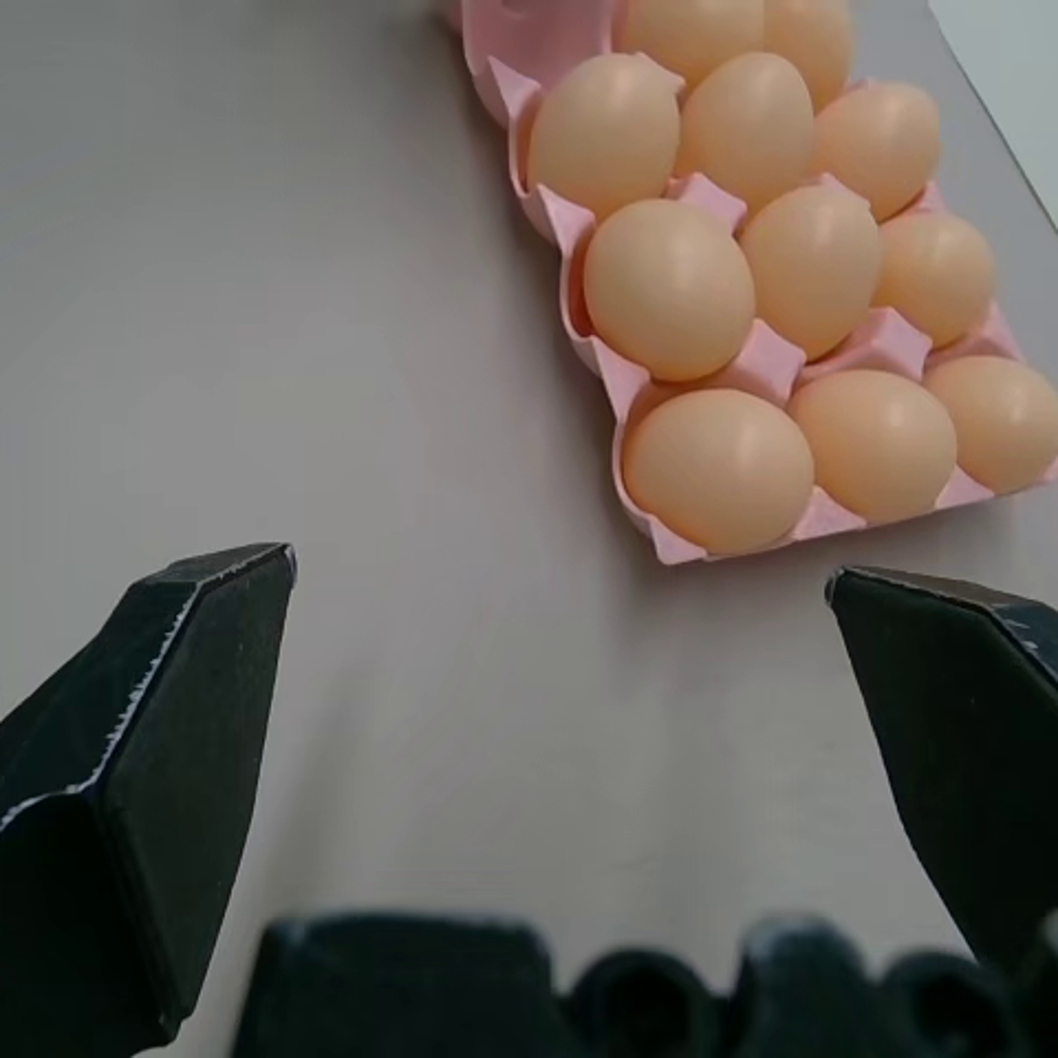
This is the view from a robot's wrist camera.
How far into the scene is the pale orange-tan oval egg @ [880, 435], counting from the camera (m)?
0.213 m.
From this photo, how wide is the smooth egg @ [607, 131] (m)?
0.040 m.
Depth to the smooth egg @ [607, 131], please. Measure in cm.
22.3 cm.
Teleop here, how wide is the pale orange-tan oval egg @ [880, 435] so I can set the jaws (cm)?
3.7 cm.
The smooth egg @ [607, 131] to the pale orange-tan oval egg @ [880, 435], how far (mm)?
104 mm.
